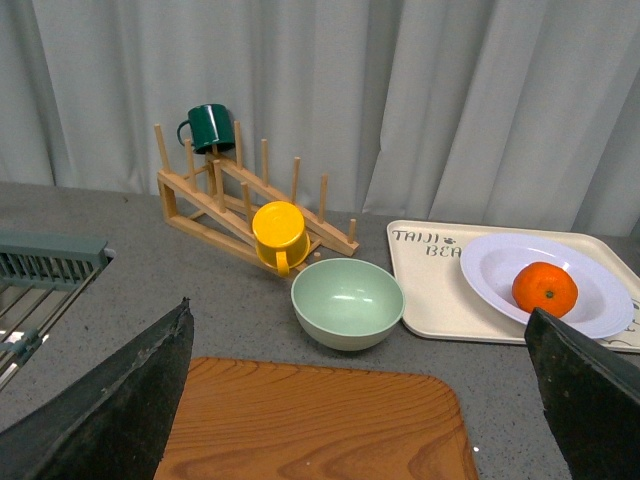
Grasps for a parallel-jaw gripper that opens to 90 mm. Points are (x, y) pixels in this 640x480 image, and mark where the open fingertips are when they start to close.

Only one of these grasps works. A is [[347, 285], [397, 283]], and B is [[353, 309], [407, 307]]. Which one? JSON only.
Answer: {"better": "B", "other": "slips"}

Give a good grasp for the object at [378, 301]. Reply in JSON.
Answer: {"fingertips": [[346, 313], [411, 330]]}

